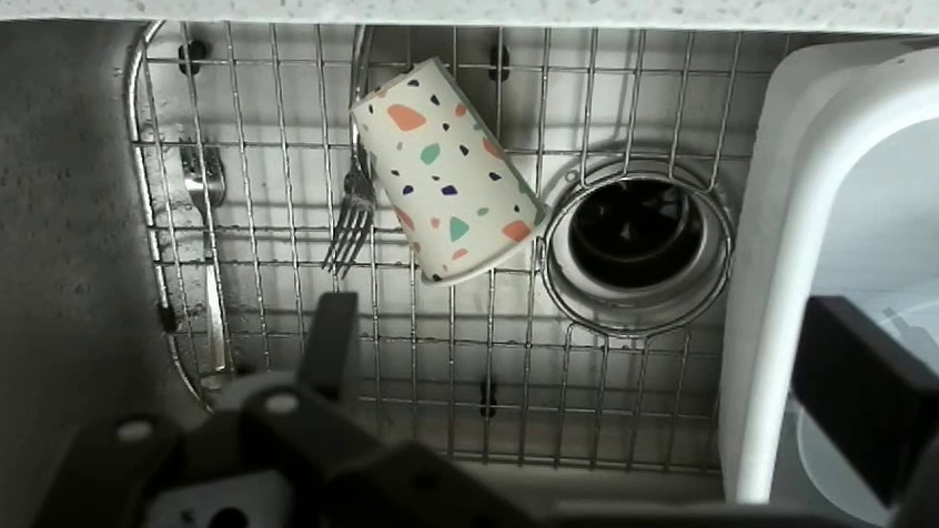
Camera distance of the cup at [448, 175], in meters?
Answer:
0.436
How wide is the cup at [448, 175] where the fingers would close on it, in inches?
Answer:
2.7
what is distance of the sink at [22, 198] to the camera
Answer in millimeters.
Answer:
442
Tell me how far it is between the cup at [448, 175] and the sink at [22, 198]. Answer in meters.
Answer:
0.231
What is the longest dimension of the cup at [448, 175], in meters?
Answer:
0.115
